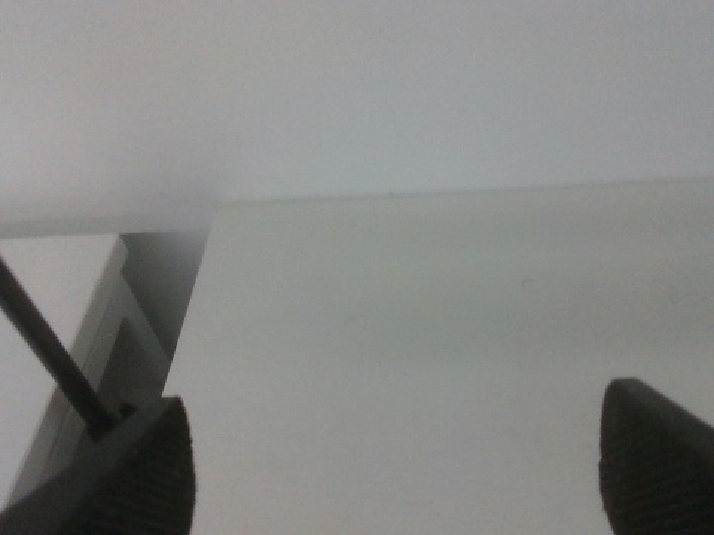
Prompt: Which is the more distant of pixel <632, 468> and pixel <684, 248>?
Response: The farther one is pixel <684, 248>.

Prompt: Which is the more distant of pixel <106, 425> and pixel <322, 180>?
Response: The farther one is pixel <322, 180>.

Prompt: What is the true 3D distance from pixel <632, 468> to pixel <106, 425>? Give it in inches.
Response: ~20.7 inches

Prompt: Tell me how far it is between pixel <621, 127> and pixel <322, 180>. Give it in inches.
Response: approx 11.1 inches

Prompt: Is pixel <560, 211> more distant from the camera than 10 inches? Return a boolean.
Response: true

